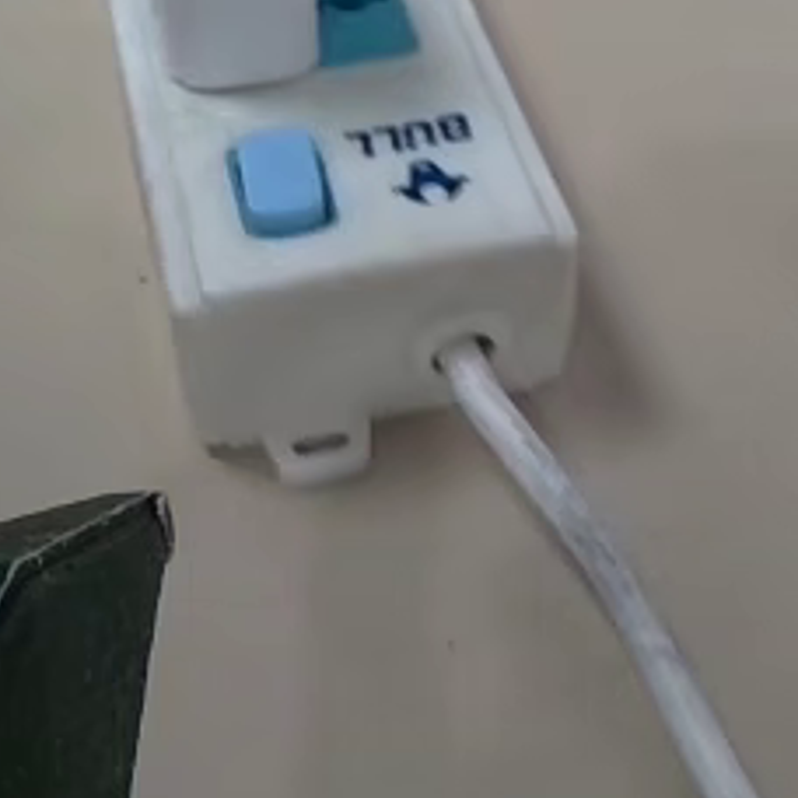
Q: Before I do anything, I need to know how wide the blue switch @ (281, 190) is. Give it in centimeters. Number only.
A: 1.2
